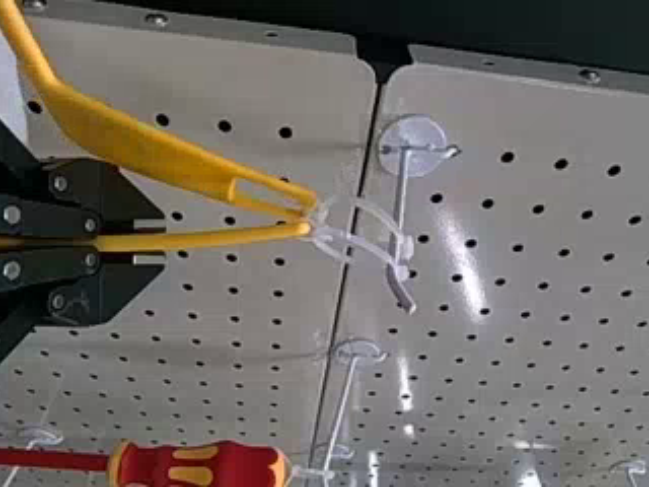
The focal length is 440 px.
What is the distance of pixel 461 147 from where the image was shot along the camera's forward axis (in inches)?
8.54

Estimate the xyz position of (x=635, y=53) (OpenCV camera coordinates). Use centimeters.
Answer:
(15.2, -9.3, 20.7)

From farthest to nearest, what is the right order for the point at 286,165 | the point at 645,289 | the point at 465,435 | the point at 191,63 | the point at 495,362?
the point at 465,435, the point at 495,362, the point at 645,289, the point at 286,165, the point at 191,63

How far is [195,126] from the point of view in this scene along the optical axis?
21.3cm

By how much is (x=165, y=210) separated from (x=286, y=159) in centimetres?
7.4

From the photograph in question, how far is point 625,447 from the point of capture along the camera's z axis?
1.428 feet

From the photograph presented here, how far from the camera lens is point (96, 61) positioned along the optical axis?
0.20 meters

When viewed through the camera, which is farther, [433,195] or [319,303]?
[319,303]

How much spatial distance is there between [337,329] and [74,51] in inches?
8.73

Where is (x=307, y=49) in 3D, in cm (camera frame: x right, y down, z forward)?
(-0.7, -8.4, 19.0)

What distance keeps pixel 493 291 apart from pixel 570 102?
0.419 ft

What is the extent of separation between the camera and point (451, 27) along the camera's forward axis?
0.20m

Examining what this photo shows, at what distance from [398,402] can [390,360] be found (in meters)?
0.07

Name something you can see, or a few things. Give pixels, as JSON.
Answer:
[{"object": "hook", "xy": [402, 203]}]

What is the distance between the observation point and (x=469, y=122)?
0.21 meters

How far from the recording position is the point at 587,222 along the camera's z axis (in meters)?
0.25

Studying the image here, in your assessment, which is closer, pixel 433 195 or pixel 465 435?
pixel 433 195

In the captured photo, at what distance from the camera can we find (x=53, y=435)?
40.9 centimetres
